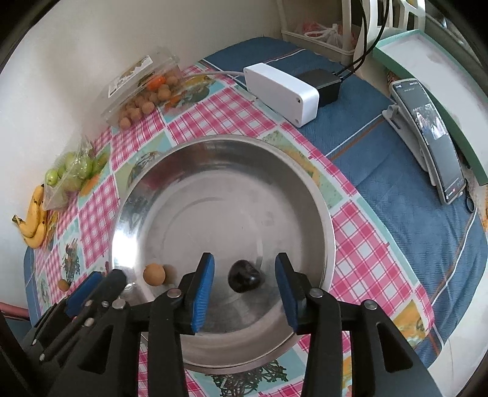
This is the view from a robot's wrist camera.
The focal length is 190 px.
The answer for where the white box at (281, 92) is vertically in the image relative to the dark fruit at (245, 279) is up.
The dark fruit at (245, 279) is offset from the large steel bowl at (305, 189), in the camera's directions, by 5.0 cm left, 7.3 cm down and 0.4 cm back.
